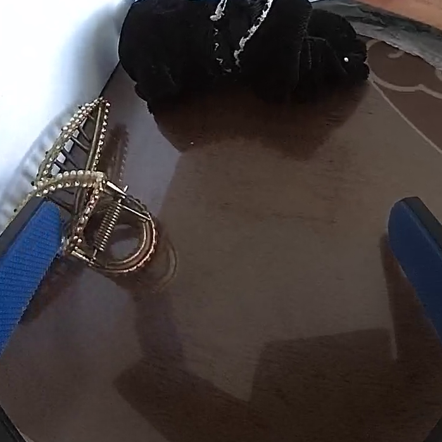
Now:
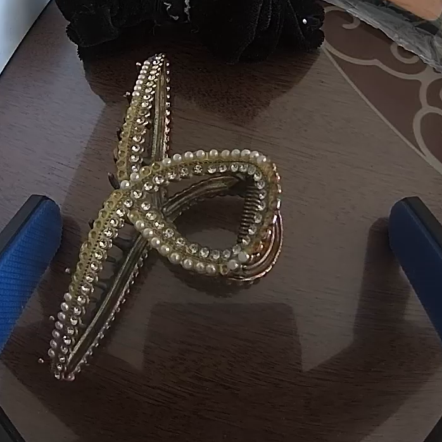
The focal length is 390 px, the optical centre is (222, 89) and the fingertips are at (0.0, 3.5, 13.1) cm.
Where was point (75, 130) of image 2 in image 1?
[151, 175]
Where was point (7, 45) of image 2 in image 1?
[84, 103]
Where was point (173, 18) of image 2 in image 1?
[226, 71]
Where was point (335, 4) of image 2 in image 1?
[376, 36]
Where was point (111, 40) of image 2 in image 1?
[175, 94]
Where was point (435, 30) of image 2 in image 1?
out of view
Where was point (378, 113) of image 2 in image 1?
[425, 137]
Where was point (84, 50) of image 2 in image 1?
[153, 104]
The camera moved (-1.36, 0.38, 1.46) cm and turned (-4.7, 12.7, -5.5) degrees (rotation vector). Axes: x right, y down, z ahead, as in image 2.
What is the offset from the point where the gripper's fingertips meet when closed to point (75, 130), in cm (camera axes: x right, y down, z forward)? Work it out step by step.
In image 1: (151, 175)
Lens distortion: too large to triangulate
Depth by eye: about 13.6 cm
Right of the camera: about -5.4 cm
Down from the camera: about 1.5 cm
From the fingertips = (right, down, depth) - fingertips = (-5.4, 1.5, 13.6) - (0.0, 3.5, 13.1) = (-5.4, -2.0, 0.5) cm
Between the fingers? no
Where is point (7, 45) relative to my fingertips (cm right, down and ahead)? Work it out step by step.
In image 1: (84, 103)
Lens distortion: too large to triangulate
Depth by eye: about 15.1 cm
Right of the camera: about -9.4 cm
Down from the camera: about -1.9 cm
From the fingertips = (right, down, depth) - fingertips = (-9.4, -1.9, 15.1) - (0.0, 3.5, 13.1) = (-9.4, -5.4, 2.0) cm
Between the fingers? no
